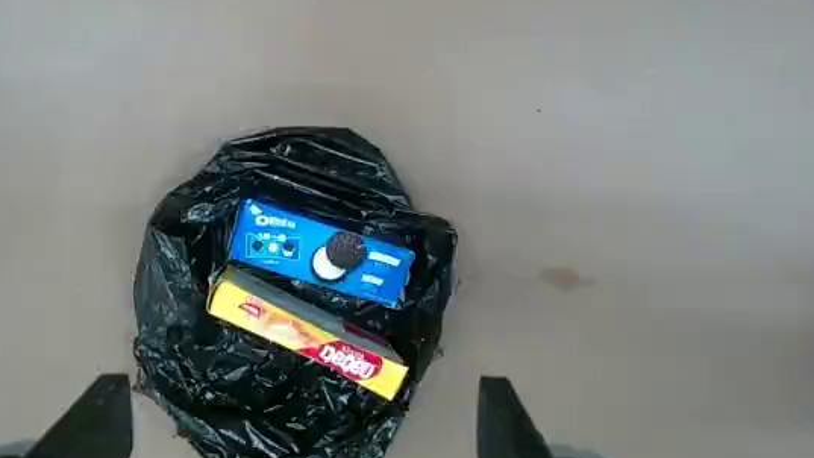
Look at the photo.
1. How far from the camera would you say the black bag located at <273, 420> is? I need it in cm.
63.5 cm.
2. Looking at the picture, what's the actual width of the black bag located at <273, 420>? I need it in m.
0.328 m.
